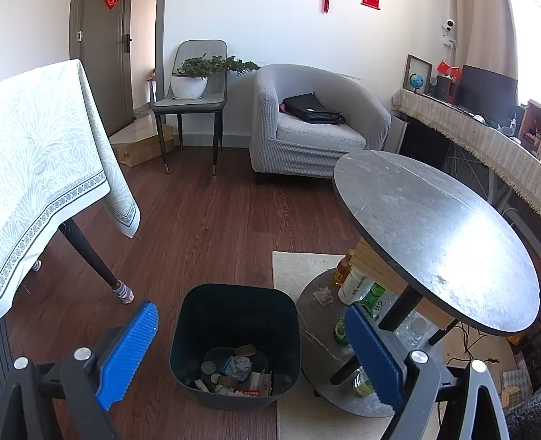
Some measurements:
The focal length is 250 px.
The point at 108,288 and the point at 212,172: which of them is farther from the lens? Answer in a sentence.
Between the point at 108,288 and the point at 212,172, the more distant from the lens is the point at 212,172.
Compute the depth of the point at 398,165 in camera coordinates. Answer in a sentence.
In this image, the depth of the point at 398,165 is roughly 0.48 metres.
Of the point at 300,202 and the point at 48,154, which sits deeper in the scene? Answer in a sentence.
Between the point at 300,202 and the point at 48,154, the object deeper in the scene is the point at 300,202.
